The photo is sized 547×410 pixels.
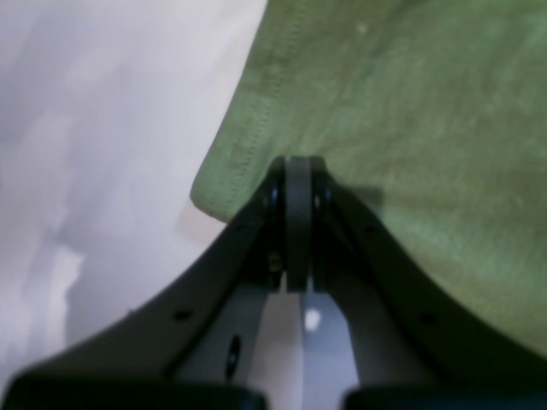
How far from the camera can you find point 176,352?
0.050m

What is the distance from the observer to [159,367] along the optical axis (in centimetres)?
4.8

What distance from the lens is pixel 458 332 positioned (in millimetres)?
50

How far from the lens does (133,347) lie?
52 millimetres

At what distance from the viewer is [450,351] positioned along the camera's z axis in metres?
0.047
